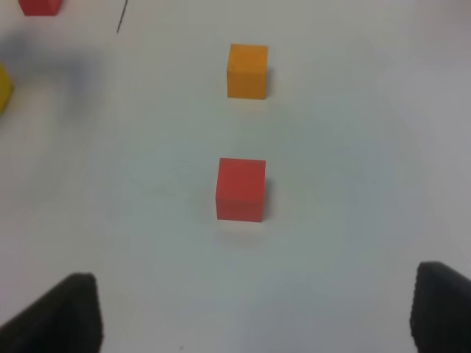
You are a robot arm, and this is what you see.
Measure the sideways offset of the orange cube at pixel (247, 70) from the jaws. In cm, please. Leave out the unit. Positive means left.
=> -1.9
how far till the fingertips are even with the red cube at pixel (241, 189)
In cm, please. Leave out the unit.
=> 23.6
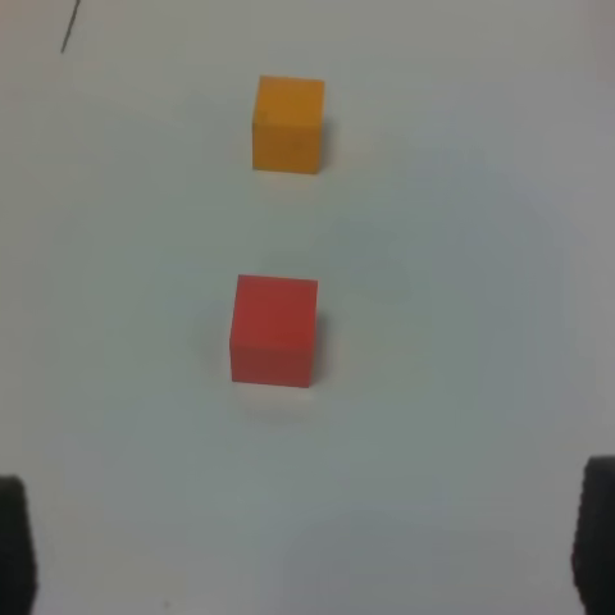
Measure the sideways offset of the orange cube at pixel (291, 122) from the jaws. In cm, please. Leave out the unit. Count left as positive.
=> -2.0
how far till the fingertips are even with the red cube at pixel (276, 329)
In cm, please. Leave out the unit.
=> 23.6
